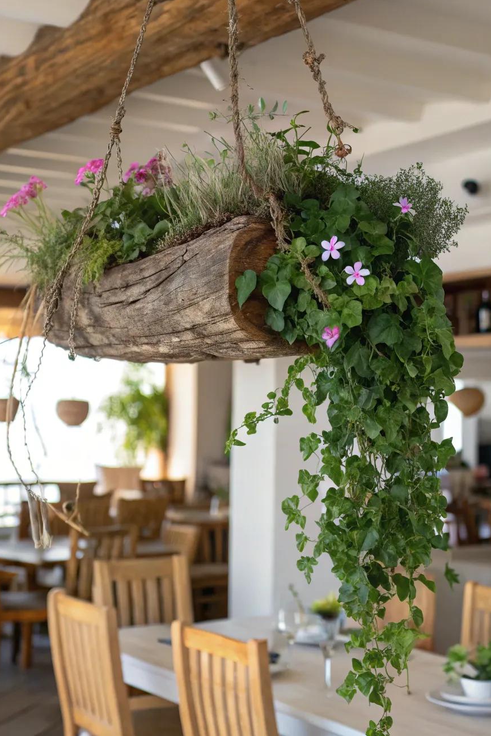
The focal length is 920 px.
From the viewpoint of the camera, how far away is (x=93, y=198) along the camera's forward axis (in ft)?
5.31

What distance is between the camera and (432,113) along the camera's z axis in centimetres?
389

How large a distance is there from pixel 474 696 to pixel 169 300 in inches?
72.5

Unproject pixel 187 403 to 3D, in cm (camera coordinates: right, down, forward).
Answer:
(-74, 45, 1175)

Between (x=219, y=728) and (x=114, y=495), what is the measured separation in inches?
325

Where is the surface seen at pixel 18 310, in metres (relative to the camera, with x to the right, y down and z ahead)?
(-0.54, -0.14, 2.16)

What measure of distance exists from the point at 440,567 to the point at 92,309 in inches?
171

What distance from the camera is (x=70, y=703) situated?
3.30 meters

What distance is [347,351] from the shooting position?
4.42 feet

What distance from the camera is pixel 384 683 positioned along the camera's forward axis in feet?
4.72

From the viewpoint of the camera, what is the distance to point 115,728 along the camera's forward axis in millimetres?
3013

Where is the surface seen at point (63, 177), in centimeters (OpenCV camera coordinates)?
(-97, -101, 484)

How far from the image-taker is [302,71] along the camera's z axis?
3.39 metres

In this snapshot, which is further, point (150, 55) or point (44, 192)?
point (44, 192)

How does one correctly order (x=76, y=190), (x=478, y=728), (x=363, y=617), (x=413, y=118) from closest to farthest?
(x=363, y=617)
(x=478, y=728)
(x=413, y=118)
(x=76, y=190)

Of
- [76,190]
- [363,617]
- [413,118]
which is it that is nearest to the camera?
[363,617]

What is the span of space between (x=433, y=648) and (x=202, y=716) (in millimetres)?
1704

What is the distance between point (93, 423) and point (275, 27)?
33.7 ft

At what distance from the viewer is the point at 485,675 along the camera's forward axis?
276cm

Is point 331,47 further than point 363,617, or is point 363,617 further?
point 331,47

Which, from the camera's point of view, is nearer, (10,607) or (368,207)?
(368,207)

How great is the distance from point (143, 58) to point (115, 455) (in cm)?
981

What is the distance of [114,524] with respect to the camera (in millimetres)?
7634
